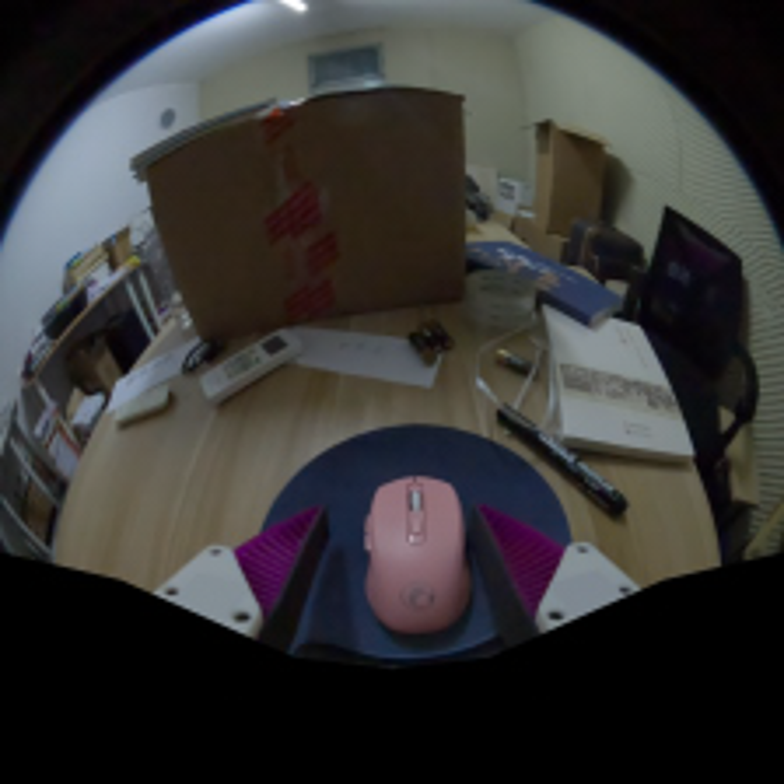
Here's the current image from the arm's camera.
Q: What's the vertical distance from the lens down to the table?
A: 21.4 cm
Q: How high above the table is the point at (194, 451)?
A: 0.0 cm
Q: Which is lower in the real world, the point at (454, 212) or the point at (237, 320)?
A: the point at (237, 320)
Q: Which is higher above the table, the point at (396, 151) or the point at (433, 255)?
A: the point at (396, 151)
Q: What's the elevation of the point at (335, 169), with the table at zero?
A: 20.7 cm
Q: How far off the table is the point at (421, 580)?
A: 4.2 cm
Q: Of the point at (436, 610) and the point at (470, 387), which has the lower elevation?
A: the point at (470, 387)
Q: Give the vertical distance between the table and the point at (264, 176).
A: 22.0 cm
